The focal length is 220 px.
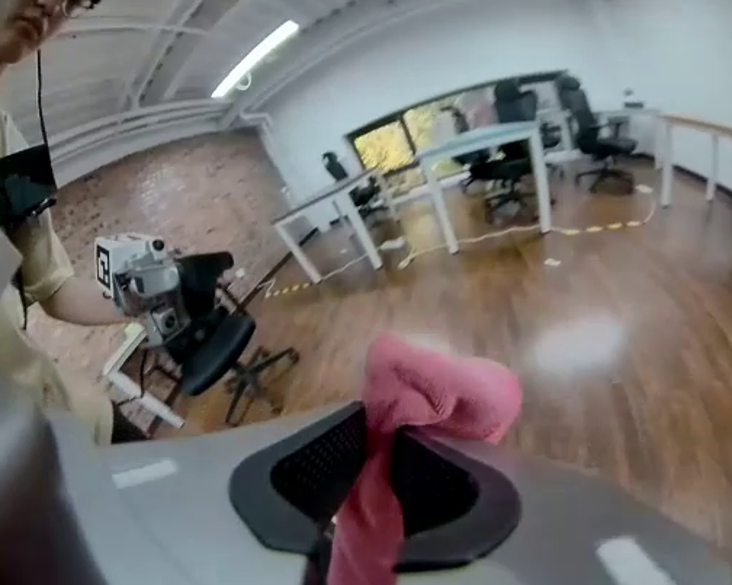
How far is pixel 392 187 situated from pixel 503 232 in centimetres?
257.9

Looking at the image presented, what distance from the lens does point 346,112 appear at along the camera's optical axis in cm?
279.9

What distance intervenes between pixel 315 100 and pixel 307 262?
274.5 cm

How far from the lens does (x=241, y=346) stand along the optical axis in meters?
0.983

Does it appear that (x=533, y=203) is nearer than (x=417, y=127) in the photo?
Yes

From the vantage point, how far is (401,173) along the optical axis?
3402 mm

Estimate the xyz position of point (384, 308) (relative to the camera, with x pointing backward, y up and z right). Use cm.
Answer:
(-140.4, -10.3, 11.7)

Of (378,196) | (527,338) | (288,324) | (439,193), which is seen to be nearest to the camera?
(527,338)

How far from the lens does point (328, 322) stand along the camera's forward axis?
155.4 centimetres

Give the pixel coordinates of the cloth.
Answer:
(403, 388)

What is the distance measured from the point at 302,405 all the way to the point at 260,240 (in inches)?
108.25

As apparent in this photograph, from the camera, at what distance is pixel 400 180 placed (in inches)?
137.46

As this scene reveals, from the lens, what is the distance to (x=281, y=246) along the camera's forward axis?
3406 mm

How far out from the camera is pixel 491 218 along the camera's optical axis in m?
1.713

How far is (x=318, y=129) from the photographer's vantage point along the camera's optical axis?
9.974 ft

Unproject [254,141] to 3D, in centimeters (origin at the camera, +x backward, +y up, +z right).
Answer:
(-313.9, 257.9, -192.5)

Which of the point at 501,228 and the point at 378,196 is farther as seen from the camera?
the point at 378,196

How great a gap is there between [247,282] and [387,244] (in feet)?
6.456
